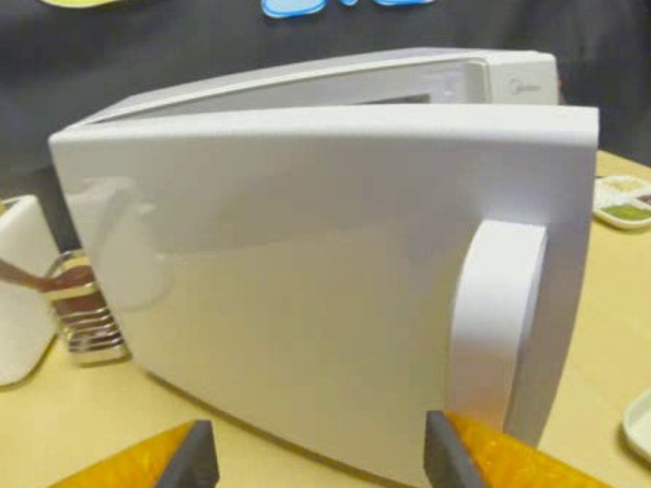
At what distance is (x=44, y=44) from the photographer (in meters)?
0.590

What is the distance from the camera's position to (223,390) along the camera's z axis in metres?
0.326

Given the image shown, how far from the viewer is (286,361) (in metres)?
0.251

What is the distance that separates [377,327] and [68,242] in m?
0.674

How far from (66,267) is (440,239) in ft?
1.411

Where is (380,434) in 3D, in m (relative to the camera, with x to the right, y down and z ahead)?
(0.031, 0.120, 0.239)

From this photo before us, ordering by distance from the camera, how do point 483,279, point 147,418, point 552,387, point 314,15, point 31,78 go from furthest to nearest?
1. point 314,15
2. point 31,78
3. point 147,418
4. point 552,387
5. point 483,279

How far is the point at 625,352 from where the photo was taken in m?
0.346

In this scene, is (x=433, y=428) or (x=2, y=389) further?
(x=2, y=389)

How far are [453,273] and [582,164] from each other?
0.064 m

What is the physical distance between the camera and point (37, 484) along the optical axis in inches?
11.18

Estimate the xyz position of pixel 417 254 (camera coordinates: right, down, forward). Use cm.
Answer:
(3.3, 0.4, 16.8)

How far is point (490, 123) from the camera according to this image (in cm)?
13.4

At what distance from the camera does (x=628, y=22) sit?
2.713ft

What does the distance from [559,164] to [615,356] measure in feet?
1.047

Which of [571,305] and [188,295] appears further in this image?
[188,295]

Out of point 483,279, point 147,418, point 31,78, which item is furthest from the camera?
point 31,78

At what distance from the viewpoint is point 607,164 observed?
2.450ft

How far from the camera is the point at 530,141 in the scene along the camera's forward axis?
12.8 centimetres

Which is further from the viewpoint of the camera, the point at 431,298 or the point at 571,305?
the point at 431,298

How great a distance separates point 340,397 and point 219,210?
0.425 feet

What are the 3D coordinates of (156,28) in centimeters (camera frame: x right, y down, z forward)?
(-27.4, -39.4, 64.9)

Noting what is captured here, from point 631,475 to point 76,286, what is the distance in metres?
0.505
